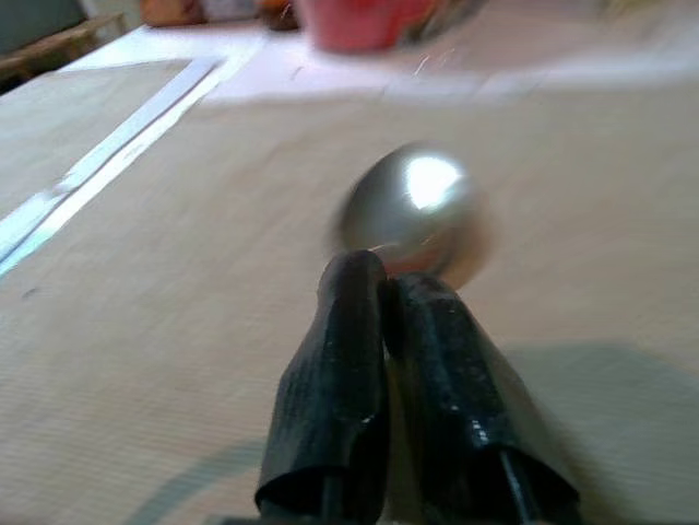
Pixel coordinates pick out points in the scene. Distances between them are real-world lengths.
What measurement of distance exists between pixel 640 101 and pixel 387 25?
167mm

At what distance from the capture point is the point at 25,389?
0.123 m

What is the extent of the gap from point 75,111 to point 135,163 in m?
0.130

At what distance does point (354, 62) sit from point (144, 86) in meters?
0.161

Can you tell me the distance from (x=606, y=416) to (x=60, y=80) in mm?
459

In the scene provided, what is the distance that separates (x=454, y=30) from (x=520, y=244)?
24.9 centimetres

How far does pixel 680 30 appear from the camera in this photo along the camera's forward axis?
0.250 meters

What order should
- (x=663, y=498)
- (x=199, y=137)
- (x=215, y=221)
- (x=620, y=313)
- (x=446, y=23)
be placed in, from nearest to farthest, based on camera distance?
(x=663, y=498) < (x=620, y=313) < (x=215, y=221) < (x=199, y=137) < (x=446, y=23)

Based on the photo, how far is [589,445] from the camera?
0.289 feet

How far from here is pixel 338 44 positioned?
30.9 centimetres

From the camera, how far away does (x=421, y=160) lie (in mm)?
171

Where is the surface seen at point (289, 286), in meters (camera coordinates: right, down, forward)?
(-0.019, 0.009, 0.137)

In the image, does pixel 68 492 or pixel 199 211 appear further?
pixel 199 211

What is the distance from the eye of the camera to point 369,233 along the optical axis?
150 mm

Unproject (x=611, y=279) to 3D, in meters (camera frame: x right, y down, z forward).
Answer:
(0.071, 0.006, 0.119)

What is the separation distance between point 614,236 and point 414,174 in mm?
68

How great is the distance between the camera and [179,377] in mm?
117

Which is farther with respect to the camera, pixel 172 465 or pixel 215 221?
pixel 215 221

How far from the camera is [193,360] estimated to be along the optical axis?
12.1cm

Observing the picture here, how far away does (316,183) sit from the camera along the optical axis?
0.182 metres

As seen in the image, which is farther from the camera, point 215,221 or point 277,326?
point 215,221

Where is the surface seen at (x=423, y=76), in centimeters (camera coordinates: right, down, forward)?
(4.4, -10.9, 26.2)

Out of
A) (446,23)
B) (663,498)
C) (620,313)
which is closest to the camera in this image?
(663,498)
